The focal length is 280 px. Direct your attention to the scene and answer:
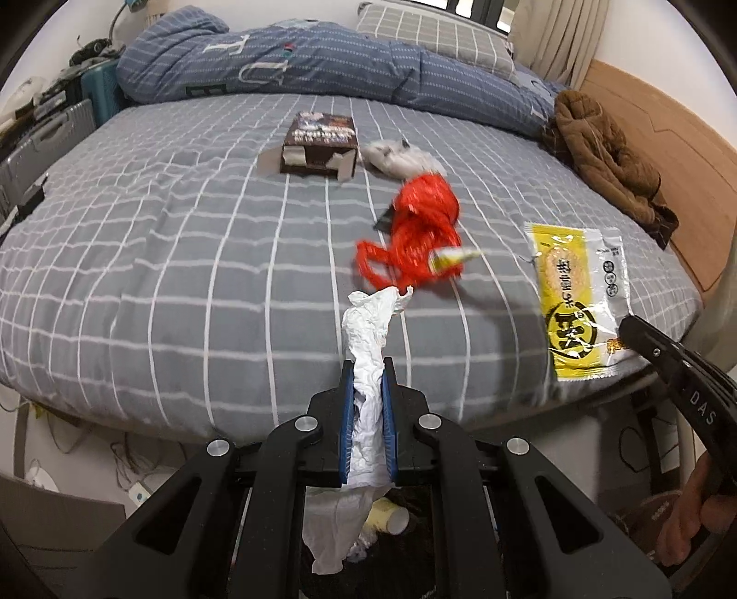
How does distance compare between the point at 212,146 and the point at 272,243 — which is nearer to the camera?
the point at 272,243

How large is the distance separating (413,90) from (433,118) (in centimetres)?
11.1

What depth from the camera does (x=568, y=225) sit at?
40.0cm

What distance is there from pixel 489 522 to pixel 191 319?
204 mm

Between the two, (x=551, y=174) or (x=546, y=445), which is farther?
(x=546, y=445)

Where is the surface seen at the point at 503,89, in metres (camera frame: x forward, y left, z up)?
(0.682, -0.471, 0.731)

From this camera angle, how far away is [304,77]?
0.618m

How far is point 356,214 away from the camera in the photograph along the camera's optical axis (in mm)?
284

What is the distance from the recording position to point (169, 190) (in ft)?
0.859

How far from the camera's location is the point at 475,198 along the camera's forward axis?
14.10 inches

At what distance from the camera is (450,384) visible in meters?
0.201

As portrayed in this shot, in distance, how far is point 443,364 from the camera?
20.0cm

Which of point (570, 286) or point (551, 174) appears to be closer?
point (570, 286)

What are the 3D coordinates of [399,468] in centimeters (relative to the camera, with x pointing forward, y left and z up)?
(6.1, -0.8, -4.1)

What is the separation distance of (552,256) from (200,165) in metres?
0.422

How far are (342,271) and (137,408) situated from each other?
0.683 ft

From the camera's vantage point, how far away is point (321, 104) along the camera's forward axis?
609 mm
